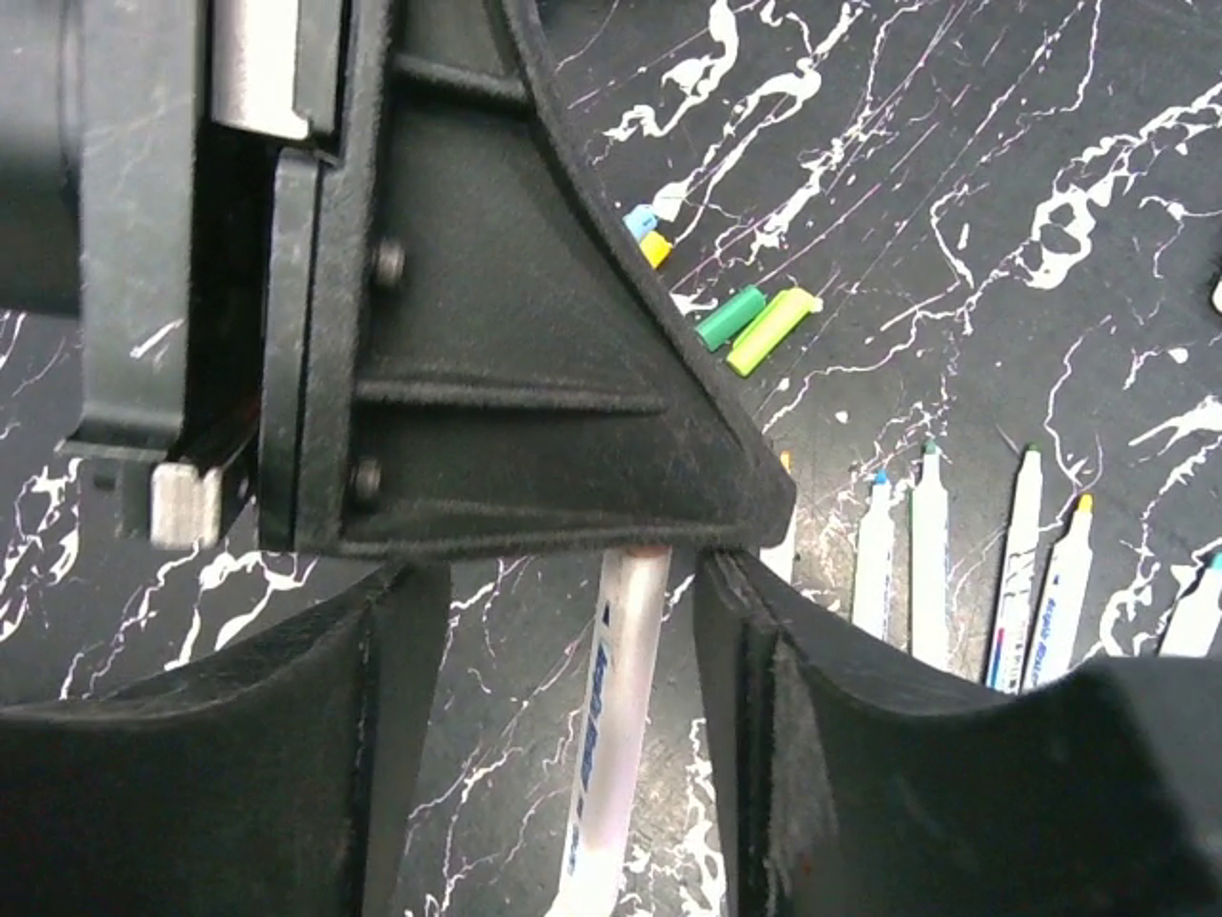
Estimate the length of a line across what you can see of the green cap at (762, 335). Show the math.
Physical span: about 4.2 cm
Opposite edges: (730, 364), (809, 294)
Apparent span = sqrt((809 - 730)^2 + (364 - 294)^2) = 106 px
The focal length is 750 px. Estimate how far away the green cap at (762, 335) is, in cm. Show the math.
Distance from the camera = focal length * physical span / apparent span = 750 * 4.2 / 106 = 29.7 cm
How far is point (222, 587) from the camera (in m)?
0.351
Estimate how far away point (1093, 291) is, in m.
0.290
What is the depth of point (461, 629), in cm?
32.4
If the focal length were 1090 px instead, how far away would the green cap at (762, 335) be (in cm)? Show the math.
Distance from the camera = focal length * physical span / apparent span = 1090 * 4.2 / 106 = 43.2 cm
